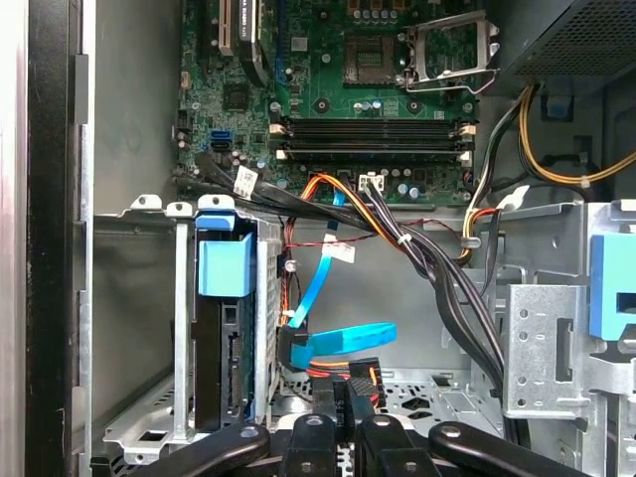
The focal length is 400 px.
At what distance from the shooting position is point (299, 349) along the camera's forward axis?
0.230 meters

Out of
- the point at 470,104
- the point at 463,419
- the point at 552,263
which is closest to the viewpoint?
the point at 552,263

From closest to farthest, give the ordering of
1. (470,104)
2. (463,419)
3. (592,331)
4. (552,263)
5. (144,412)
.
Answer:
(592,331) < (552,263) < (144,412) < (463,419) < (470,104)

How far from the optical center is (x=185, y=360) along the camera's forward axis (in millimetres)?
192

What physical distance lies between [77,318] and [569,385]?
0.225 metres

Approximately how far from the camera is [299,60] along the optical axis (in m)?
0.325

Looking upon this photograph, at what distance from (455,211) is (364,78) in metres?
0.133

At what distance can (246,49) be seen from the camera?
0.259m

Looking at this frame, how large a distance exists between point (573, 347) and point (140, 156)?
27.5 cm

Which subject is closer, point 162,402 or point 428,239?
point 162,402

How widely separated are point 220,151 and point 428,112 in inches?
6.82

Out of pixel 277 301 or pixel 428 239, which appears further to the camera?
pixel 428 239

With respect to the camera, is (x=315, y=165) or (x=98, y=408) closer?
(x=98, y=408)

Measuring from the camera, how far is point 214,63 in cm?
32.8

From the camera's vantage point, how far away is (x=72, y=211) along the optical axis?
0.579 ft

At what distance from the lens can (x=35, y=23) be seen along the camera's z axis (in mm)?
172

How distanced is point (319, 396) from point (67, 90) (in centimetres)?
16.9

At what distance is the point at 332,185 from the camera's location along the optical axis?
28.8cm

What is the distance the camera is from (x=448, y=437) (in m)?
0.105

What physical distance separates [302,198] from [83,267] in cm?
13.2

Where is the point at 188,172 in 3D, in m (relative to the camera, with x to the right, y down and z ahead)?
(-0.106, -0.059, 0.327)

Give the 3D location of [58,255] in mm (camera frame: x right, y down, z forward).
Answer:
(-114, 6, 173)

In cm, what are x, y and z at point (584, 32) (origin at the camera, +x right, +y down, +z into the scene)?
(15.6, -12.2, 22.5)
